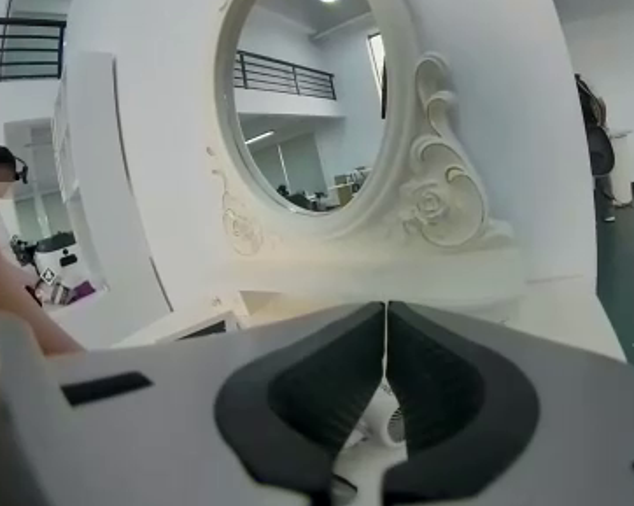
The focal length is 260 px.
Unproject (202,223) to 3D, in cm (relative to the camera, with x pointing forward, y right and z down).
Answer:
(84.8, -36.2, -8.0)

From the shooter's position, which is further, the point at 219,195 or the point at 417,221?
the point at 219,195

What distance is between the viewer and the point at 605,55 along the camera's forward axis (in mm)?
1068

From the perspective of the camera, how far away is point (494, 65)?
0.868ft

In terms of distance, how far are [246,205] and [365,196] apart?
335 millimetres

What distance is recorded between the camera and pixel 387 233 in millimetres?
468

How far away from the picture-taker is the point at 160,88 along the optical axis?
0.789 m

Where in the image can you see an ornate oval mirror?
[309, 109]

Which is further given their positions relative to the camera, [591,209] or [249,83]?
[249,83]

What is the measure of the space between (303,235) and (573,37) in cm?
316.2

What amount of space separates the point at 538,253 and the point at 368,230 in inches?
12.13

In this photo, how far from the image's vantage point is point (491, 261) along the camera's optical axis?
13.81 inches

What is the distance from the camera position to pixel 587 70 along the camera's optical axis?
1.255 m

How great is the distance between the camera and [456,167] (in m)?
0.343

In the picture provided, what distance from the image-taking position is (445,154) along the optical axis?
0.345 m

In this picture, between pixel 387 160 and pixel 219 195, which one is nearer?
pixel 387 160

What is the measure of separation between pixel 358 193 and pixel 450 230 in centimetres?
17.9

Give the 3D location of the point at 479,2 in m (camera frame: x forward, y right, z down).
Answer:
(0.229, 0.228, -0.373)
